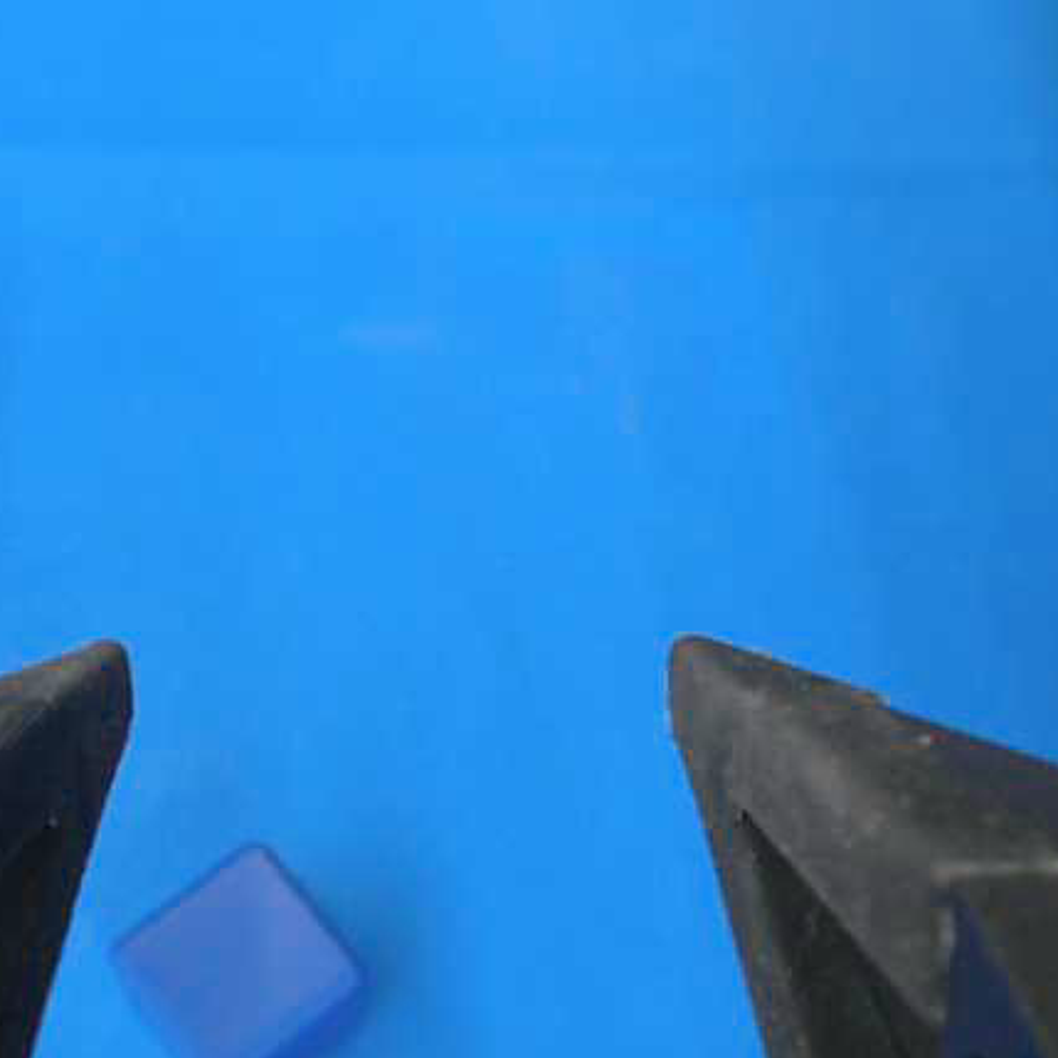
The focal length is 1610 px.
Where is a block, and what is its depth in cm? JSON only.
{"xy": [235, 975], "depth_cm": 32.7}
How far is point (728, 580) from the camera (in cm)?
41.6
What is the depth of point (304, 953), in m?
0.330
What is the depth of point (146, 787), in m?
0.384
